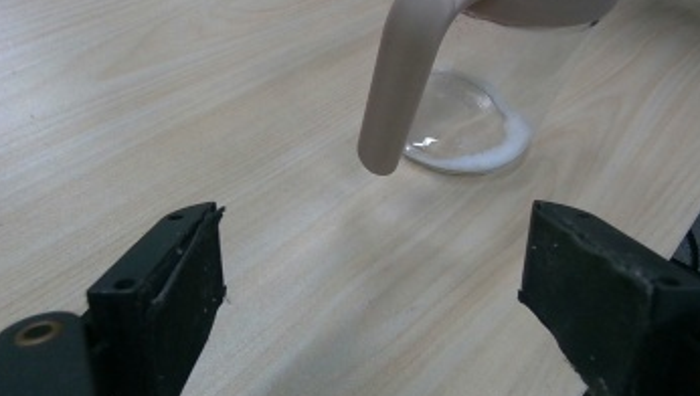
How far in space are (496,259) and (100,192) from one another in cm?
15.9

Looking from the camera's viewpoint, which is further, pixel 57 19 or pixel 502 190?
pixel 57 19

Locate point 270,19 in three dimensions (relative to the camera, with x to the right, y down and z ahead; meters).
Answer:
(-0.047, -0.106, 0.257)

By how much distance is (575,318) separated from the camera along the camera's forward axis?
0.272 feet

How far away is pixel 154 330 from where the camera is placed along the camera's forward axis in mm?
66

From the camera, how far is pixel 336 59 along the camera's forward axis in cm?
24.0

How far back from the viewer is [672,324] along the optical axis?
6.6cm

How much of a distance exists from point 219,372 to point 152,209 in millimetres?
70

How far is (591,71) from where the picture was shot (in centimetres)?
26.3

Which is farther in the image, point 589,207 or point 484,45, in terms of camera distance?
point 589,207

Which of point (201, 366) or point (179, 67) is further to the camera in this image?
point (179, 67)

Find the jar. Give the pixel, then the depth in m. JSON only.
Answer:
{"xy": [478, 85], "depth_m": 0.164}

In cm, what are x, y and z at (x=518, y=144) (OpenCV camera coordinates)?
(7.4, -2.4, 19.5)

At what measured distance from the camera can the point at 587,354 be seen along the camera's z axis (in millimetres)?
80

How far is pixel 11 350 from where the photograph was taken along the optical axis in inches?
2.34

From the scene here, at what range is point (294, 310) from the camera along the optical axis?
0.152 m

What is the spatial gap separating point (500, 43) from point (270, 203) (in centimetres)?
10.4
